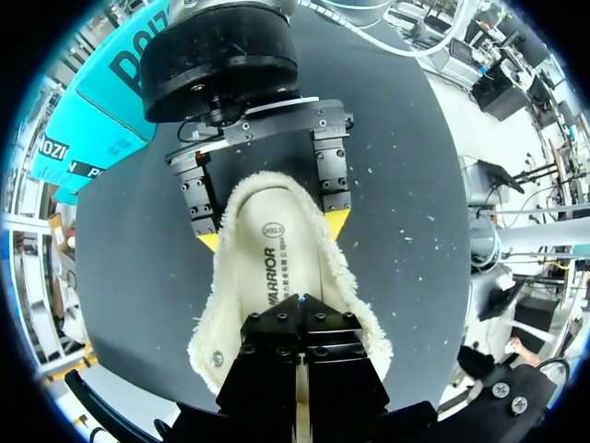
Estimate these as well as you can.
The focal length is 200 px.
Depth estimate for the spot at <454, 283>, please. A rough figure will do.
17 cm
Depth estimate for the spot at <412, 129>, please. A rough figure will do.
18 cm
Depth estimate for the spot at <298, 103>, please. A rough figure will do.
10 cm
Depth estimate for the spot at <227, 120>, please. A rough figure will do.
8 cm
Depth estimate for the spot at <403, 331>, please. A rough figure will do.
16 cm
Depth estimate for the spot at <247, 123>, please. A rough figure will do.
10 cm
